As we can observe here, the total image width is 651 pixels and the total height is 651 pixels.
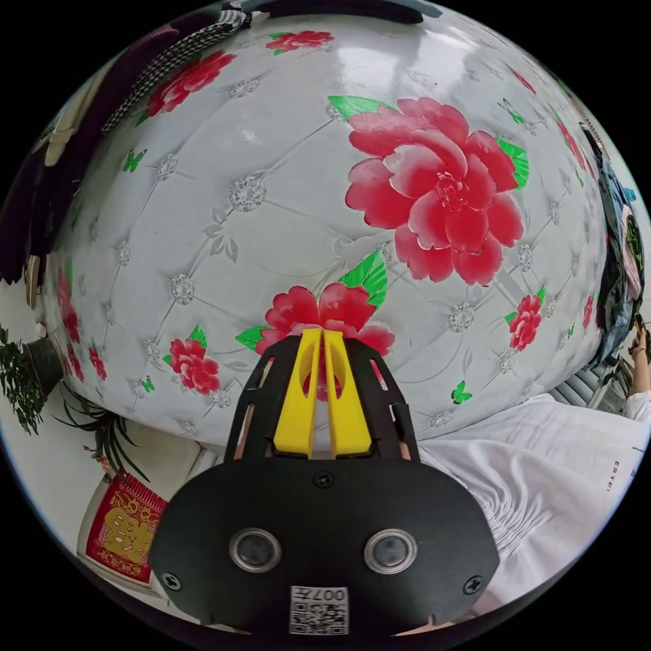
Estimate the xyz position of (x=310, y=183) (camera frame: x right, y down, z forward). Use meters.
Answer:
(-0.014, -0.121, 0.130)

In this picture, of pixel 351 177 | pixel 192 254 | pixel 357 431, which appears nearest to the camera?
pixel 357 431

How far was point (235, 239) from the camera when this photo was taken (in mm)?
148

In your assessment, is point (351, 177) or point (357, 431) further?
point (351, 177)

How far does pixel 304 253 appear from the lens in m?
0.152

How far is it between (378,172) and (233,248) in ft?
0.468

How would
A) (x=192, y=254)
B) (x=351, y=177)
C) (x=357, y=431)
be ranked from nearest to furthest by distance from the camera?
(x=357, y=431), (x=351, y=177), (x=192, y=254)

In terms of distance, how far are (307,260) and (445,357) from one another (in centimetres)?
17.4

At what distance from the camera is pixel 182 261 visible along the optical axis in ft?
0.504

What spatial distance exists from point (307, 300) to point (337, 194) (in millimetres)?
94

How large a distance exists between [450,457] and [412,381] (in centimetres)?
18.3

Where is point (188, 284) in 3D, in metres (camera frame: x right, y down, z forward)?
(-0.142, -0.047, 0.163)

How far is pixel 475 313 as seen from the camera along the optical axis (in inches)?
6.56

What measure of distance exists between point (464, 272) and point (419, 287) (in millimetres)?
53

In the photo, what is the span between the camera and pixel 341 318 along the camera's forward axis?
0.173 meters

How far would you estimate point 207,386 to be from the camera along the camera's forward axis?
0.209 meters

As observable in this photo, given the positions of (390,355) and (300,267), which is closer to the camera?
(300,267)

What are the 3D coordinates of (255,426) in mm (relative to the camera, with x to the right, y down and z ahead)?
(-27, 37, 65)

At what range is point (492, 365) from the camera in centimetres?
18.9

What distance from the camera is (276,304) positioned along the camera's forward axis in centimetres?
17.0

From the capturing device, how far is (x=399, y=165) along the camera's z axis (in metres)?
0.120

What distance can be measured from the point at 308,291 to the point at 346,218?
0.070 m

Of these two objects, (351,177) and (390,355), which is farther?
(390,355)
